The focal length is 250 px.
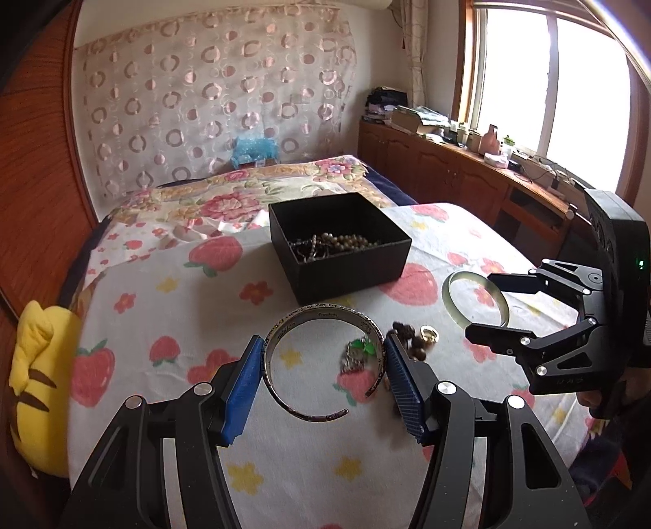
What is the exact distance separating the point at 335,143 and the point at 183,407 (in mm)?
2332

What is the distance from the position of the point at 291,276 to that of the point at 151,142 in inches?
78.98

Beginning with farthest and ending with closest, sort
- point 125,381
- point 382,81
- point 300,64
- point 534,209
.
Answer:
1. point 382,81
2. point 300,64
3. point 534,209
4. point 125,381

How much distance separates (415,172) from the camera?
1.62 metres

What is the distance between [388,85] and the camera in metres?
1.79

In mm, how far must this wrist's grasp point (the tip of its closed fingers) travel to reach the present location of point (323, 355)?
89

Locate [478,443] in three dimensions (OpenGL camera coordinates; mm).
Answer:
(128, -139, -145)

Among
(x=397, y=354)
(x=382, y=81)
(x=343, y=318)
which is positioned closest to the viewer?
(x=397, y=354)

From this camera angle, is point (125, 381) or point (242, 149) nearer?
point (125, 381)

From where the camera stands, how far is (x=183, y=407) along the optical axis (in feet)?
0.20

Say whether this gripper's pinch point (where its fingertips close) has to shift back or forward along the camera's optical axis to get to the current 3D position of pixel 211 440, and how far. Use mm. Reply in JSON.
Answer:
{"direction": "back", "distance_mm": 71}

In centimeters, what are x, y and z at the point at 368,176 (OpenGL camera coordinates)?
(23.9, 55.8, -130.1)

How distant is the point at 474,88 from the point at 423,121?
66.7cm

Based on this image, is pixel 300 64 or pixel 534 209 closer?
pixel 534 209

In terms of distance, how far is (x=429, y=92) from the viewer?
1585mm

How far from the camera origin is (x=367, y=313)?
25.0cm

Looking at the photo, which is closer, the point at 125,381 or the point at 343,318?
the point at 343,318

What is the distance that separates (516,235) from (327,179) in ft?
4.28

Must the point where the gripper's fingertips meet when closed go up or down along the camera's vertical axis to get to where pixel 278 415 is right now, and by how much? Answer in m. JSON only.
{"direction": "down", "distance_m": 0.071}

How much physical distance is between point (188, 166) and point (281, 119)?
2.776 feet

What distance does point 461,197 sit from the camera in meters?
1.32

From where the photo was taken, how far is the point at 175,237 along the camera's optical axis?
807mm

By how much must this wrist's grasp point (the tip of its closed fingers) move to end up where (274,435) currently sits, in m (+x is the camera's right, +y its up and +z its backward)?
(-0.038, -0.083, -0.027)

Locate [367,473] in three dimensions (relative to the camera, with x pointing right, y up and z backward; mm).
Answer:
(30, -141, -137)

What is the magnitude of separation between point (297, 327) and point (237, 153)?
1.98 m

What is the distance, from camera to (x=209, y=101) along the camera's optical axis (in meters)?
1.40

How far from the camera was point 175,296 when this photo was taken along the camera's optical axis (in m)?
0.25
